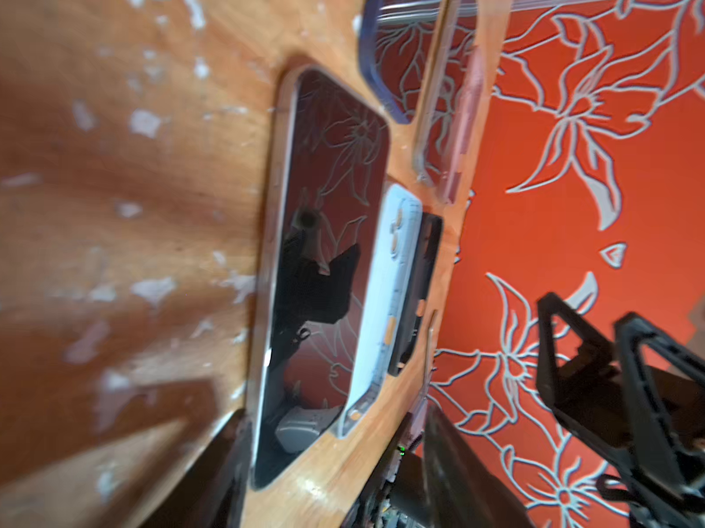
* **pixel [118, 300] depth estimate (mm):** 61
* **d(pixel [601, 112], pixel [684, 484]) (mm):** 611
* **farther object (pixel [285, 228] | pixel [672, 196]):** pixel [672, 196]
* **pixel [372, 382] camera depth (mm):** 248
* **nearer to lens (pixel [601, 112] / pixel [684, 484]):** pixel [684, 484]
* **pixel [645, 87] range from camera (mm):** 540
